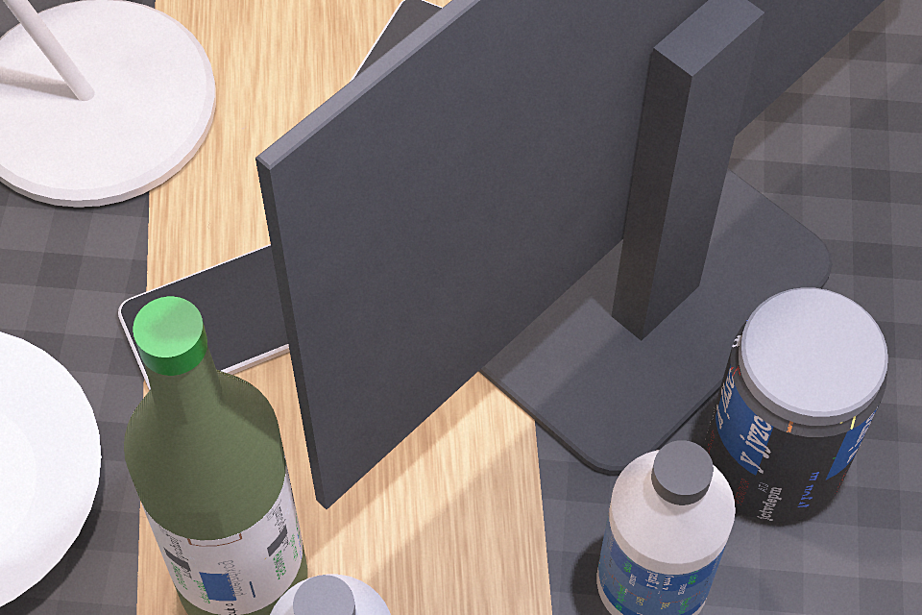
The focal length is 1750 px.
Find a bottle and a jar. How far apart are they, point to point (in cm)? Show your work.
Bottle: pixel (210, 472), depth ≈ 82.3 cm
Jar: pixel (796, 402), depth ≈ 91.5 cm
Offset in the image plane ≈ 29.4 cm
Depth offset = 91.5 - 82.3 = 9.2 cm
Total distance = √(offset in the image plane² + depth offset²) = √(29.4² + 9.2²) = 30.8 cm
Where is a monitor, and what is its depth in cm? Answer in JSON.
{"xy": [523, 206], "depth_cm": 86.5}
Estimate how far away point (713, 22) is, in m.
0.863
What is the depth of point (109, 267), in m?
1.120
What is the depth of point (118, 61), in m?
1.177
